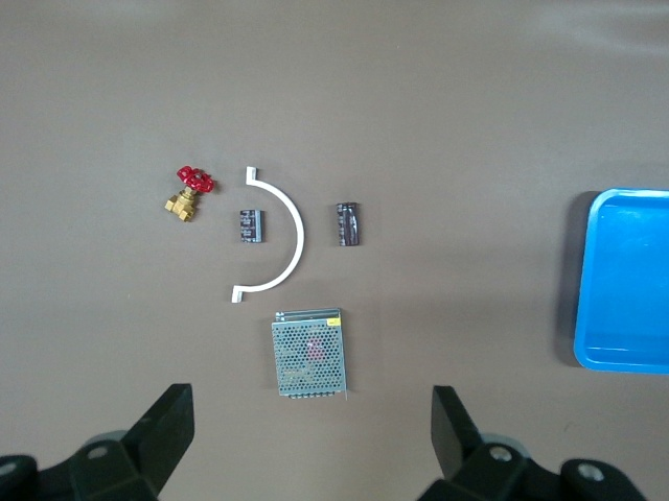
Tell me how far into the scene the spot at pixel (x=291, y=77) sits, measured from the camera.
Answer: 0.579 m
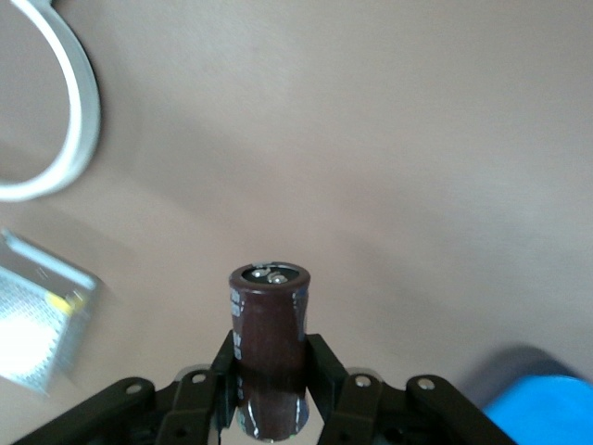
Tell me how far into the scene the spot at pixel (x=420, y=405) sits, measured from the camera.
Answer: 0.102 m
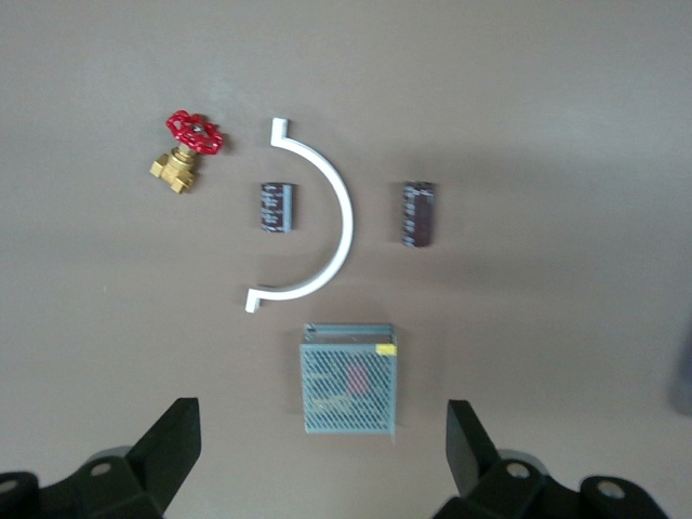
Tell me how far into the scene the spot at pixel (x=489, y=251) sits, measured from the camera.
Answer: 0.438 m
